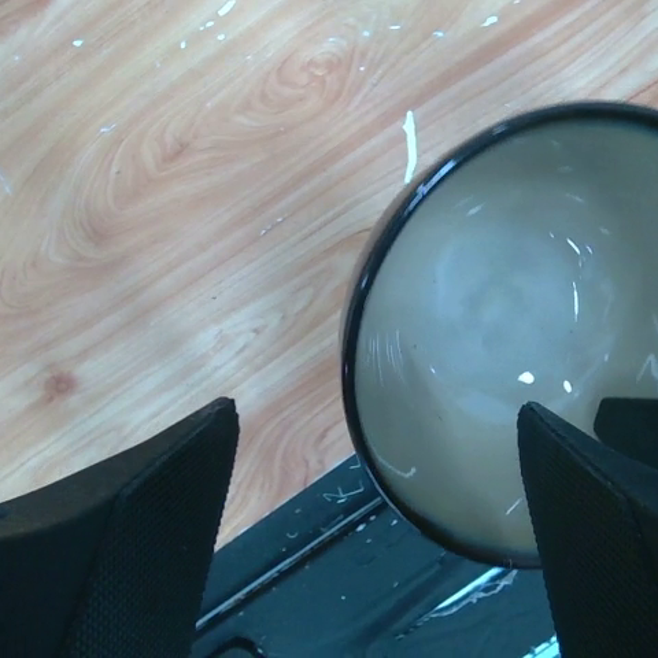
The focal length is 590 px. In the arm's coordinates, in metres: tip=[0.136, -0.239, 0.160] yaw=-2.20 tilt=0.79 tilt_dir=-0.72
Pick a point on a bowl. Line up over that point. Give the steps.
Bowl: pixel (570, 273)
Spot straight below the gripper: (371, 398)
Error right in the image ~ 0.062 m
Error up in the image ~ 0.035 m
Image right, in the arm's axes = (cos(yaw), sin(yaw)) = (cos(-2.20), sin(-2.20)) = (-0.589, -0.808)
Image up, in the arm's axes = (-sin(yaw), cos(yaw)) = (0.808, -0.589)
Move = error right * image right + error up * image up = 0.062 * (-0.589, -0.808) + 0.035 * (0.808, -0.589) = (-0.008, -0.071) m
Target = tip + move = (0.136, -0.239) + (-0.008, -0.071) = (0.128, -0.310) m
Distance to move = sqrt((-0.008)**2 + (-0.071)**2) = 0.071 m
Lined up before moving (within 0.02 m)? 0.071 >= 0.02, so no
